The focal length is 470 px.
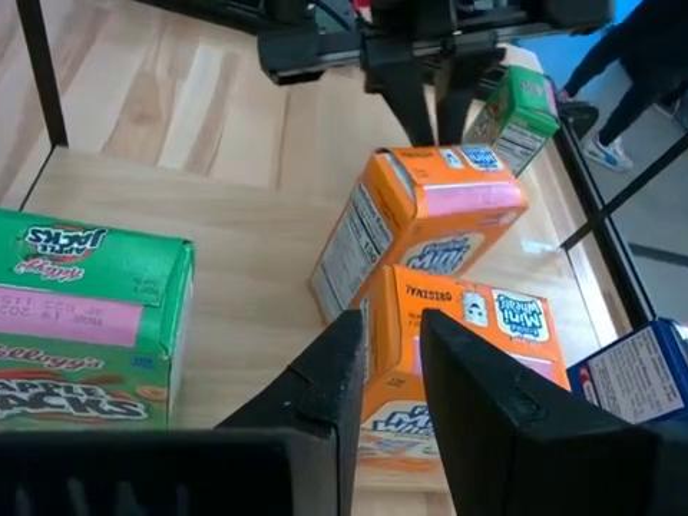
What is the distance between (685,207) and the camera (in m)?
2.303

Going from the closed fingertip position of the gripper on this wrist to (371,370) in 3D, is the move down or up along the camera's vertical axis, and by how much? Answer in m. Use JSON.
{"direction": "down", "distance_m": 0.021}

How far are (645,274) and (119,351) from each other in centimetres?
215.7

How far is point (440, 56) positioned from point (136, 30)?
359 millimetres

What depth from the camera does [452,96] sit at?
10.11 inches

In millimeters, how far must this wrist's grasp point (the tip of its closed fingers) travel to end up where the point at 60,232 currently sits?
105

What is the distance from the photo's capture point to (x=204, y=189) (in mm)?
327

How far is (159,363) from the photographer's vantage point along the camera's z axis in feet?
0.450

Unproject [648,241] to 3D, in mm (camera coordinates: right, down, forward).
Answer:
(1326, -72, 2010)

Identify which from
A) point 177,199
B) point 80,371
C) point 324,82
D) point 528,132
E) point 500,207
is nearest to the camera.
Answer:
point 80,371

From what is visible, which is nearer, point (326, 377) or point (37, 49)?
point (326, 377)

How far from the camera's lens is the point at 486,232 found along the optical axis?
0.221m

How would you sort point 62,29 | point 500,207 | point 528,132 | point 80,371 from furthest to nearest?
1. point 62,29
2. point 528,132
3. point 500,207
4. point 80,371

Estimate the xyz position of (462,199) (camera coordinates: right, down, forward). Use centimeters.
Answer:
(5.0, -2.5, 20.0)

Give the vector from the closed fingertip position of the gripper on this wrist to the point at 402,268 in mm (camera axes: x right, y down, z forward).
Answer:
(8, -14, 65)

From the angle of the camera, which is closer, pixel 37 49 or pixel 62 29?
pixel 37 49

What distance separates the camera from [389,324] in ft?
0.528

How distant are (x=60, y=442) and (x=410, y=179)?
176mm

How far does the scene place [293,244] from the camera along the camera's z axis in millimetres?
323

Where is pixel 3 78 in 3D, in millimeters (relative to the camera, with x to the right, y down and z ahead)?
(-274, -145, 385)

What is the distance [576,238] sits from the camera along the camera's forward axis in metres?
0.400

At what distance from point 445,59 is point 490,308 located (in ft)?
0.483

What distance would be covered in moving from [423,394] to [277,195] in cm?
21.6

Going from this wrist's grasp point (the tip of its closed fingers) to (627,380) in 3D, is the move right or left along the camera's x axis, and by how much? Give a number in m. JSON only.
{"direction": "right", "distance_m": 0.119}

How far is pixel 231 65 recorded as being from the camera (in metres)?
0.486

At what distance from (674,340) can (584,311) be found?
0.579 feet
